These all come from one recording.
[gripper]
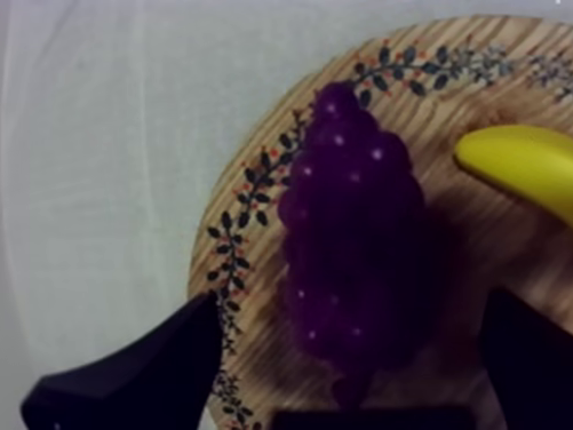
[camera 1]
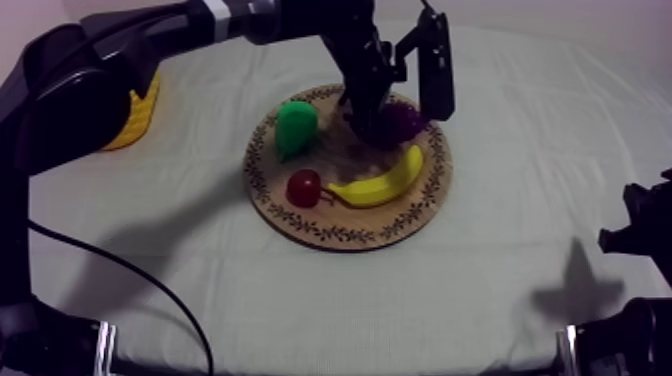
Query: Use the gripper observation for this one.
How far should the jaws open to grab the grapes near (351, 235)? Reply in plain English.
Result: About 5.6 centimetres.
